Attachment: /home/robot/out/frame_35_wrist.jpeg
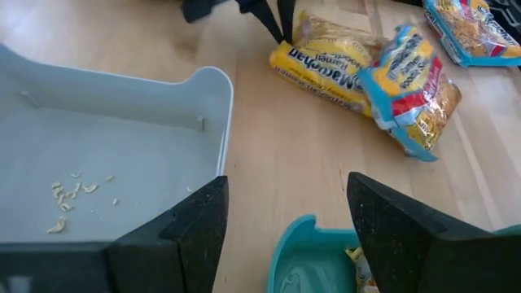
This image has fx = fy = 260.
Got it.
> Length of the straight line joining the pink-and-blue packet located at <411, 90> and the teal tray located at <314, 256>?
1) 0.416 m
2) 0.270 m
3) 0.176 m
3
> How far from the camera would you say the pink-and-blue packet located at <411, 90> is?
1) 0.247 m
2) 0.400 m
1
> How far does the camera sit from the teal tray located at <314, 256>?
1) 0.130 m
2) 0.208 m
2
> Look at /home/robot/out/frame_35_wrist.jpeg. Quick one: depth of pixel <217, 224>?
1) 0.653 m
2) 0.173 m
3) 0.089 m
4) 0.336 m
3
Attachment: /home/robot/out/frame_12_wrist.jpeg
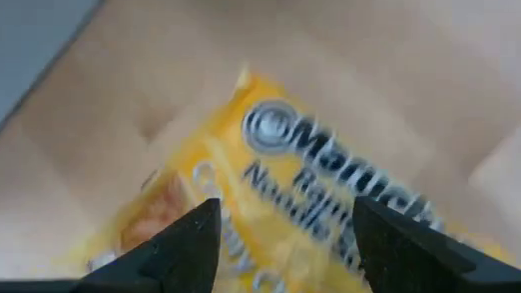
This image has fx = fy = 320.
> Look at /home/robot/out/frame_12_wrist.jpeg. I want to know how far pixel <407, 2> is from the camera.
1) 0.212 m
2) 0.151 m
2
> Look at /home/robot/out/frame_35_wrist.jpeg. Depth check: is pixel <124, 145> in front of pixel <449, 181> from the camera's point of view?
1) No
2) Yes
2
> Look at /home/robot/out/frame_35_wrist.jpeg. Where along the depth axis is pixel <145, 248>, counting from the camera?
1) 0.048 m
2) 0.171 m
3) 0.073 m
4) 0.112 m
1
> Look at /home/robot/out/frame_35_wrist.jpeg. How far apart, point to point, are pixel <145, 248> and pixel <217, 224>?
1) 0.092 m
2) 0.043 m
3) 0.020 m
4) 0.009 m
2
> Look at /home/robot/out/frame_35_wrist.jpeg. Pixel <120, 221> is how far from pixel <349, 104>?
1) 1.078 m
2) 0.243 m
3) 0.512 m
2
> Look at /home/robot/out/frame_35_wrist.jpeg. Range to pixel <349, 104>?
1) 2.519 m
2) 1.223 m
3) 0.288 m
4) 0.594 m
3
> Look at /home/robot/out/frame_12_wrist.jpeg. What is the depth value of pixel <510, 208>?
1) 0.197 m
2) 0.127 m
2
